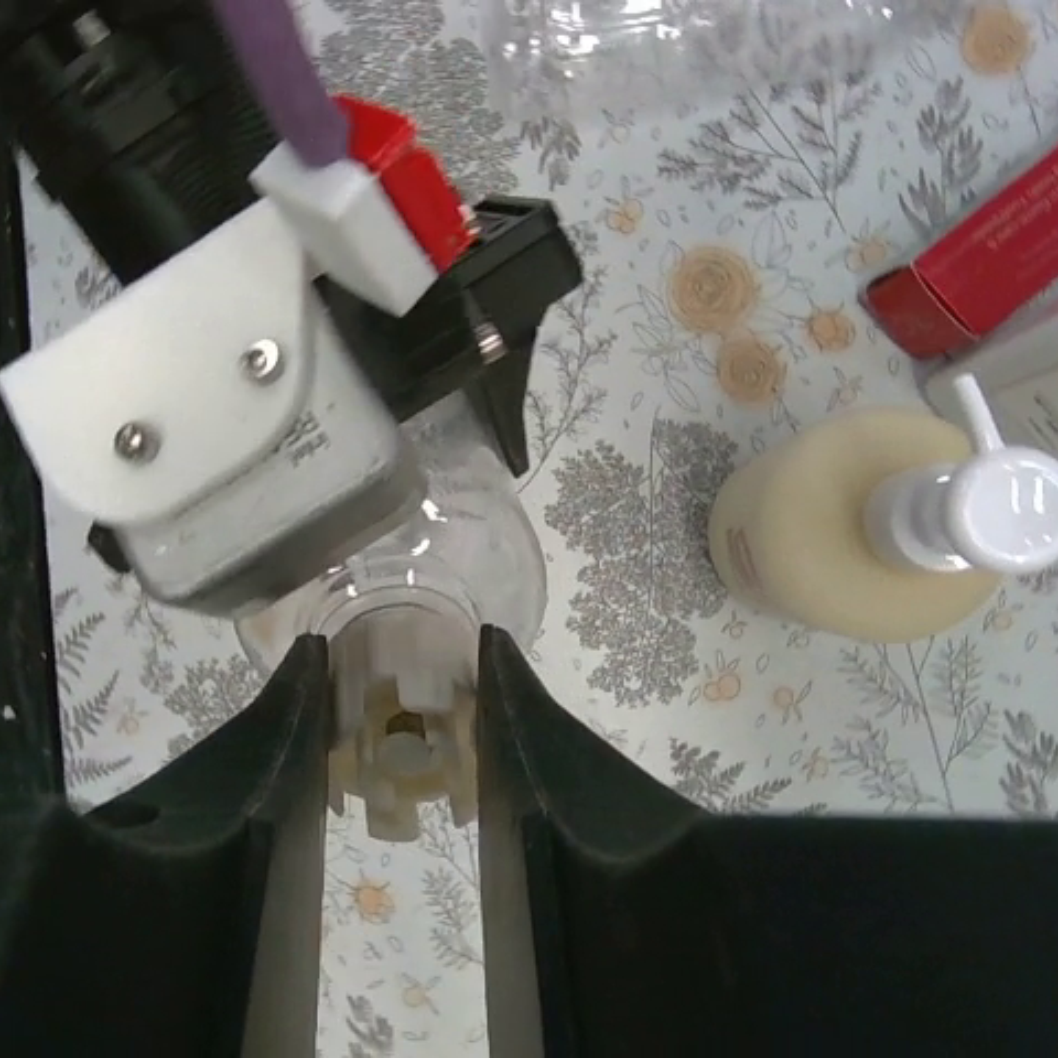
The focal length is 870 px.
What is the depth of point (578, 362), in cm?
40.0
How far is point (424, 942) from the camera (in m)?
0.404
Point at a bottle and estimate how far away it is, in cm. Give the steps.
Location: (873, 530)
Edge pixels: (835, 418), (953, 625)
Size in pixels = √((953 − 835)² + (625 − 418)²) = 238 px
Actual size ≈ 7.4 cm
Depth = focal length × actual size / size in pixels = 870 × 7.4 / 238 = 27.1 cm
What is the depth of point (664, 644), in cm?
39.1
